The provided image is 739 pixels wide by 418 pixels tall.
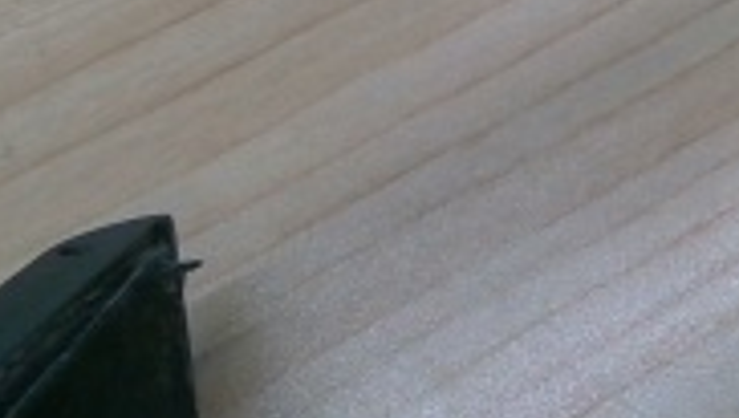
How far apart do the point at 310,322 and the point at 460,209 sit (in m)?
0.02

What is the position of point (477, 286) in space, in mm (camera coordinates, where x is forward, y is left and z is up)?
(103, -13, -9)

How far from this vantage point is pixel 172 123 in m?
0.12

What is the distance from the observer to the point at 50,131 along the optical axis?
0.395ft

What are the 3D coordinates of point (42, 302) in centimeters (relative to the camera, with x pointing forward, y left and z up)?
(7.1, 2.5, -0.7)

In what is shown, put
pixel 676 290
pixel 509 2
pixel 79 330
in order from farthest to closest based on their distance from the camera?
1. pixel 509 2
2. pixel 676 290
3. pixel 79 330

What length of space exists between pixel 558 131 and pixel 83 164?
60 mm

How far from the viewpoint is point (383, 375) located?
3.94 inches

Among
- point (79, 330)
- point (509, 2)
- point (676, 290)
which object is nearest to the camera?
point (79, 330)

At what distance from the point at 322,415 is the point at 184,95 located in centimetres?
4.7

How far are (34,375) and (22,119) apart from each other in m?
0.06

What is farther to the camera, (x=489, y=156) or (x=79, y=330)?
(x=489, y=156)

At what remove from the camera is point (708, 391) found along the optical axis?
9.4cm

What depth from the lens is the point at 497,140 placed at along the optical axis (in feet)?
0.36

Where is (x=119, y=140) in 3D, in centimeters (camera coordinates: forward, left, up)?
(11.8, 3.1, 0.9)

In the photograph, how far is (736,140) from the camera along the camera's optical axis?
0.11m

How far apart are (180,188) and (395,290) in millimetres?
31

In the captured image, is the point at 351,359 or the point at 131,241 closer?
the point at 131,241

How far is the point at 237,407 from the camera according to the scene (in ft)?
0.33

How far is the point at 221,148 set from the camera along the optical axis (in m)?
0.12

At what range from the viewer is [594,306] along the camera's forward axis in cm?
10.0

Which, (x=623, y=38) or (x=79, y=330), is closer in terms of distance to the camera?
(x=79, y=330)
